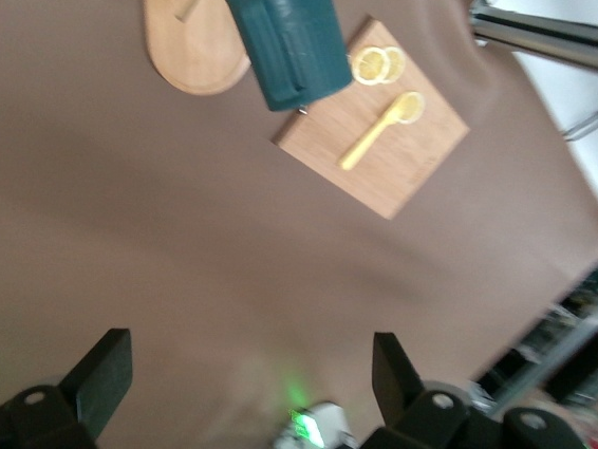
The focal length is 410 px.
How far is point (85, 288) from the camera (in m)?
0.659
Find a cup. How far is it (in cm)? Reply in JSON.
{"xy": [290, 37], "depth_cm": 29.4}
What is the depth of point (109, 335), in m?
0.146
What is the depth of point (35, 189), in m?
0.546
